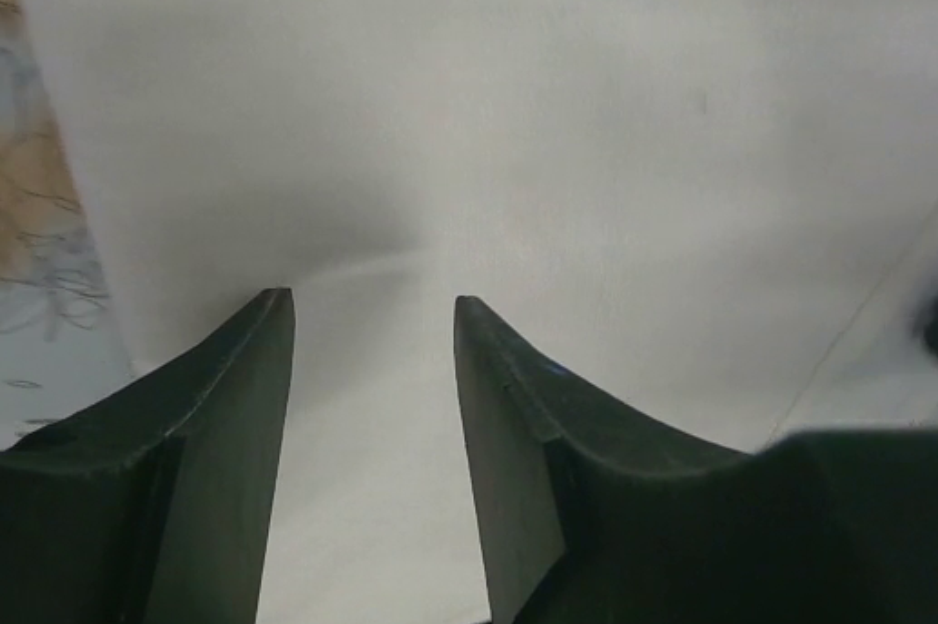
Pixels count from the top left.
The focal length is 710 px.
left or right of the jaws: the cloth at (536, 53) Right.
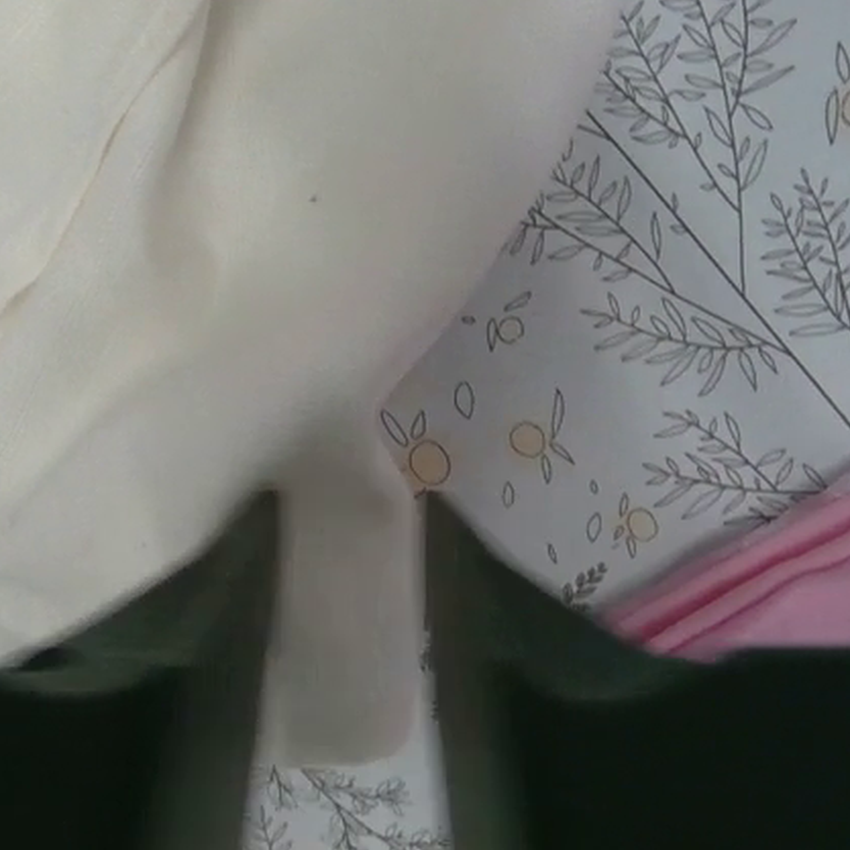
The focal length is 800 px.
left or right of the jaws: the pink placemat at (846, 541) Right.
